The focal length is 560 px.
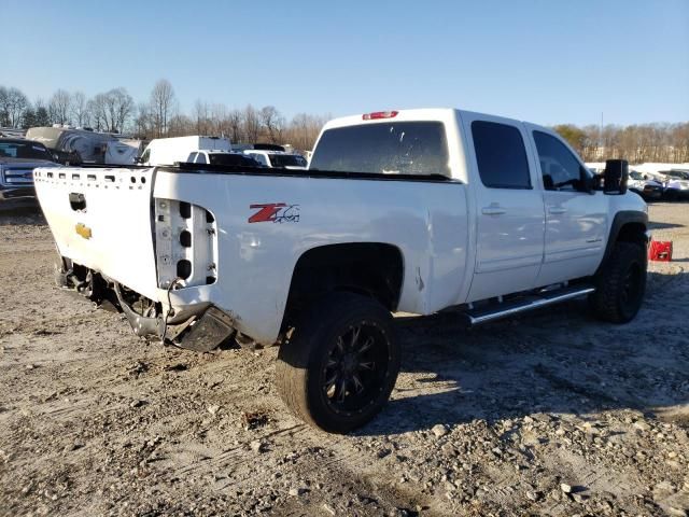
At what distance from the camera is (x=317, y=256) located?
3.48m

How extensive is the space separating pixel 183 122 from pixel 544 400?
7081cm

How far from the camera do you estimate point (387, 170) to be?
4.84m

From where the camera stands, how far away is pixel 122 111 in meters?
77.4

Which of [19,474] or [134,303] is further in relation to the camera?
[134,303]

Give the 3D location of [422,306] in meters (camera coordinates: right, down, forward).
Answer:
(0.55, 0.34, 3.98)

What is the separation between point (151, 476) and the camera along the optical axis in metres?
3.04

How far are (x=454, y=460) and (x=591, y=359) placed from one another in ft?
8.08

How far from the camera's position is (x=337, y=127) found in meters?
5.40

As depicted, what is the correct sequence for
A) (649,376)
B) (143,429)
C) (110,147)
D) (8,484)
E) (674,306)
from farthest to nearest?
(110,147) > (674,306) > (649,376) > (143,429) > (8,484)

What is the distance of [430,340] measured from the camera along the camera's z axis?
5.53 m

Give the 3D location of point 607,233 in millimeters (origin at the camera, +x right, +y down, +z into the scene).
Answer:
(2786, -268, 5973)

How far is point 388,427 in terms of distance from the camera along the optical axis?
3740 mm

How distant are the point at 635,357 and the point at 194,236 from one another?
4352mm

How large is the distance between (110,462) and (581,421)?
3035 mm

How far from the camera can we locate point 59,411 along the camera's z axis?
3764mm

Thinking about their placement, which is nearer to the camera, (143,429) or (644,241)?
(143,429)

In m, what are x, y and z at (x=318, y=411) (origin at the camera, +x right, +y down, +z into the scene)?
(-0.16, 0.93, 3.42)

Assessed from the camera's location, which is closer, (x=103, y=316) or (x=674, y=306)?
(x=103, y=316)

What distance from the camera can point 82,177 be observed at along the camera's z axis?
349cm

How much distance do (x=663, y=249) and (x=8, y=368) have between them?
413 inches

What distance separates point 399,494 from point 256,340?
1143 mm

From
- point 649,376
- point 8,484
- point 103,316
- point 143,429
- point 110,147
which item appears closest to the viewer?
point 8,484
